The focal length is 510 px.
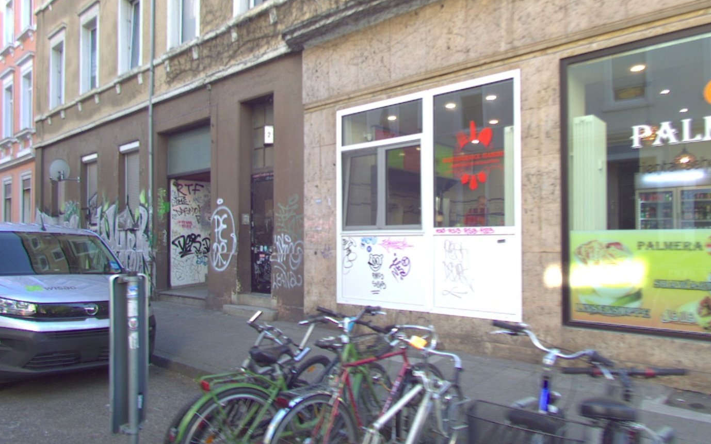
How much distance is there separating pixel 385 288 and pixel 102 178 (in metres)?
9.82

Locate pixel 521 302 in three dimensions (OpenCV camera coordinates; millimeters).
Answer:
(1832, 862, 5677)

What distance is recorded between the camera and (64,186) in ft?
50.5

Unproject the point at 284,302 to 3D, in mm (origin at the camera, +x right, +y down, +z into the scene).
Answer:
(-1180, 1305, 8487)

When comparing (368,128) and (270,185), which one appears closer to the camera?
(368,128)

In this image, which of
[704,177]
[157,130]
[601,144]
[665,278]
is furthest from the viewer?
[157,130]

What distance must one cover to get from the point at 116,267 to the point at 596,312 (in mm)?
5652

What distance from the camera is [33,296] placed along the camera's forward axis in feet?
16.4

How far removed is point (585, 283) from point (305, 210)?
4.27 meters

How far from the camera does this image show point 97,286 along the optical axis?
18.4ft

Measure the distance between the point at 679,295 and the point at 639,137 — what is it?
149 centimetres

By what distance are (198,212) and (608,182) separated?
9281 mm

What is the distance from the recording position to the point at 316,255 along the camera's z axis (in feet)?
25.9

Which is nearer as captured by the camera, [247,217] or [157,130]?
[247,217]

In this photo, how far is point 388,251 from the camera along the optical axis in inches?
275

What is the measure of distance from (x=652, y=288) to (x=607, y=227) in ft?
2.81

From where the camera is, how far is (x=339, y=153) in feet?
24.8

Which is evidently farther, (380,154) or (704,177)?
(704,177)

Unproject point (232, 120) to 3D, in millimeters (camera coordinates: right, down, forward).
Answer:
(-2290, -1827, 9574)

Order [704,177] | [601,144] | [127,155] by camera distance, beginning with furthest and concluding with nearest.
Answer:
[127,155] > [704,177] > [601,144]

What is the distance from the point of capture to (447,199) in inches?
403

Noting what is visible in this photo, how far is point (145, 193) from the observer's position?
468 inches

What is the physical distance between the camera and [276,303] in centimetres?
862
